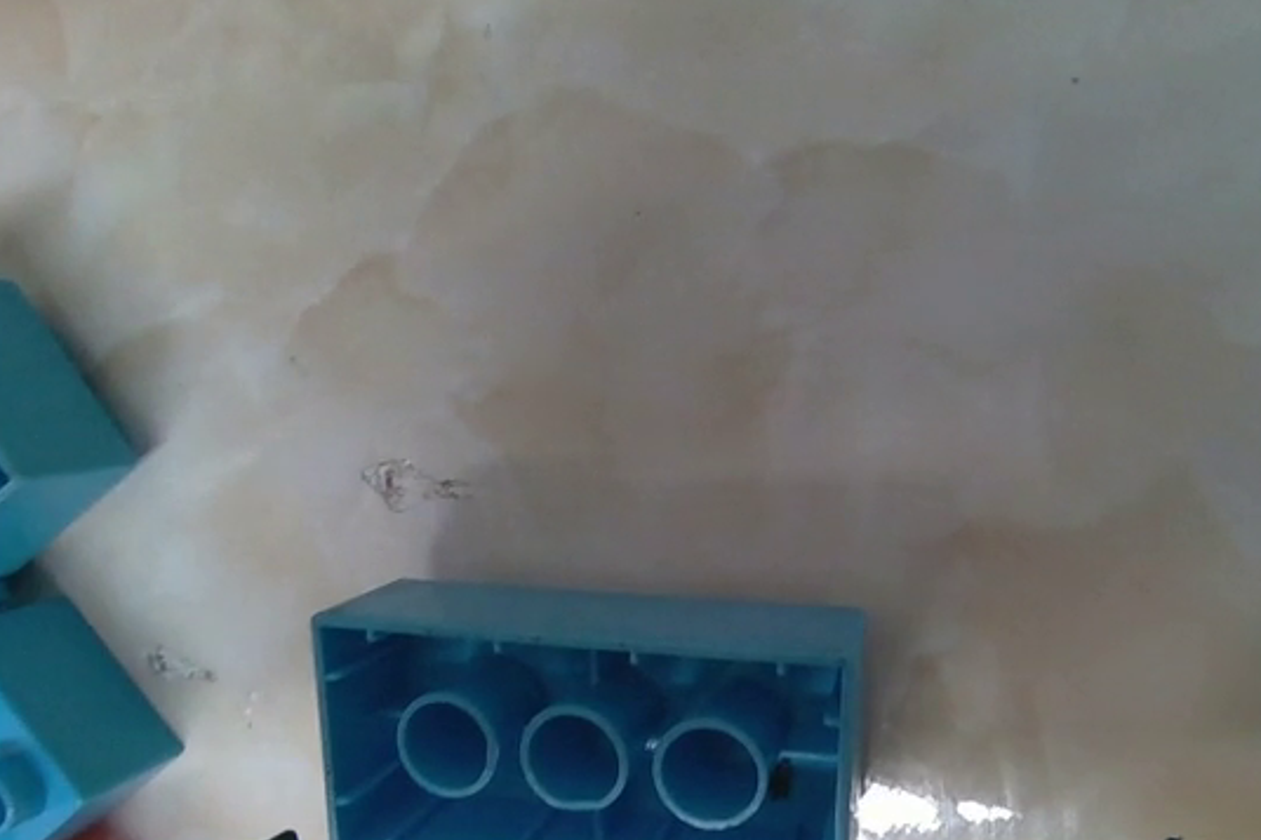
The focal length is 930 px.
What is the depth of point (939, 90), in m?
0.104
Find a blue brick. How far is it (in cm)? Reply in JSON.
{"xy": [62, 732], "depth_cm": 13.2}
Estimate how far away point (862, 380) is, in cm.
11.3
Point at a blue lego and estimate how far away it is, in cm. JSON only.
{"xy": [643, 744], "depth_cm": 11.2}
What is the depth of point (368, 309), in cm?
12.5
